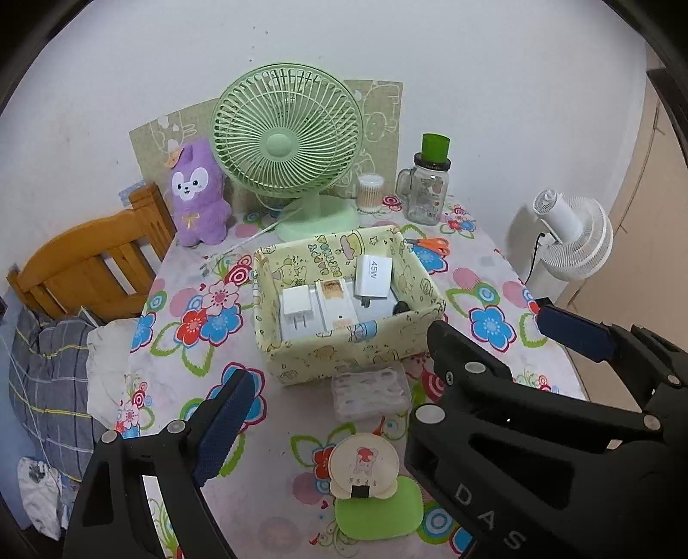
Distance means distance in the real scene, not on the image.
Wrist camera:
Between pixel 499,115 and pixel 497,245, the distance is 46.8 centimetres.
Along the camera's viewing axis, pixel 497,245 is 81.2 centimetres out.
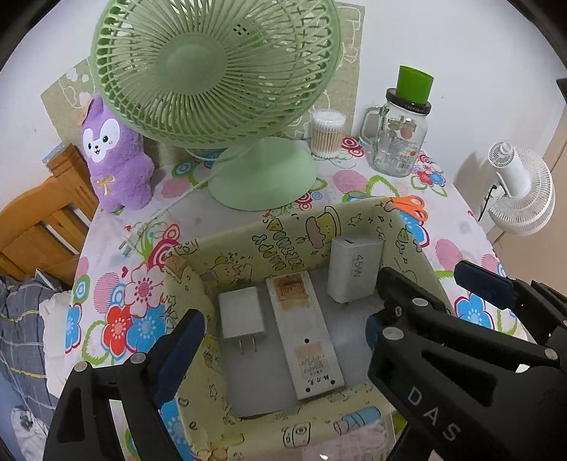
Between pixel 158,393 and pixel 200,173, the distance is 36.8 centimetres.
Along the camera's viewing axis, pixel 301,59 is 13.1 centimetres out.
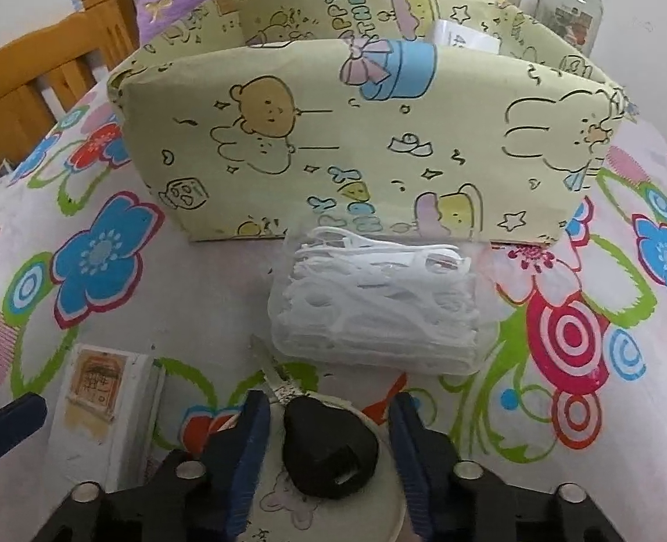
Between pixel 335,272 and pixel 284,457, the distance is 7.4 centimetres.
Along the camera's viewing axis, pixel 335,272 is 14.5 centimetres out.
